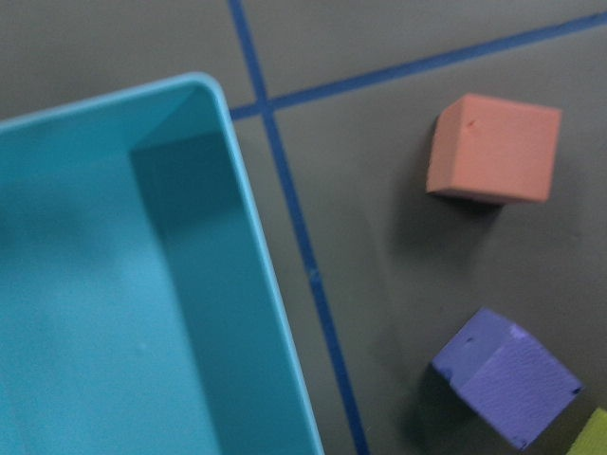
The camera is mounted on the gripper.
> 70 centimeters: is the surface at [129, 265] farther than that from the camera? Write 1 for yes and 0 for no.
0
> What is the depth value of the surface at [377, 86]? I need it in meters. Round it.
Around 0.34 meters
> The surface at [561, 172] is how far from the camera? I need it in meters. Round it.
Around 0.34 meters
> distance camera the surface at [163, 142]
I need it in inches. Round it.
Around 13 inches
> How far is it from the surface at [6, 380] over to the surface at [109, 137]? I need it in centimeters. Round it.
Around 21 centimeters
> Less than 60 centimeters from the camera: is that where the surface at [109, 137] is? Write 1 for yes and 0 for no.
1
